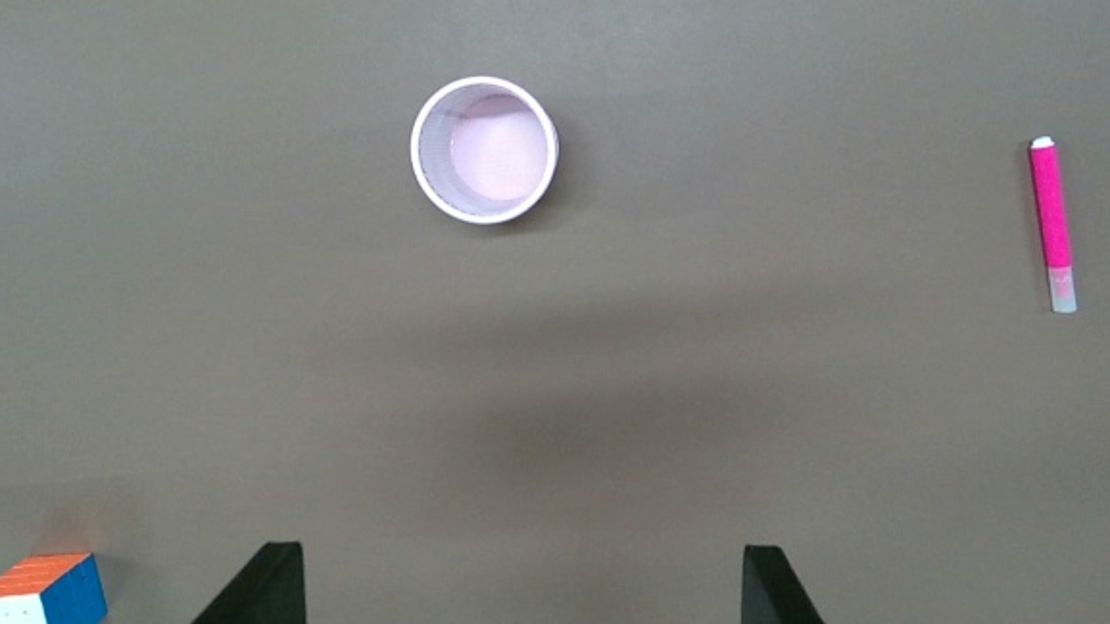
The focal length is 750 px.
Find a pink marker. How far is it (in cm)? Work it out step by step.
Position in the image: (1047, 168)
Edges: (1041, 137), (1065, 312)
Apparent size = √((1065 - 1041)² + (312 - 137)²) = 177 px
Physical size ≈ 13.3 cm
Distance = focal length · physical size / apparent size = 750 · 13.3 / 177 = 56.4 cm
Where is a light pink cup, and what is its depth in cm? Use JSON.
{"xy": [482, 146], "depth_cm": 54.7}
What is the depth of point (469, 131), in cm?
54.5
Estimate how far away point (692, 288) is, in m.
0.568
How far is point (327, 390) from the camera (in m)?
0.595
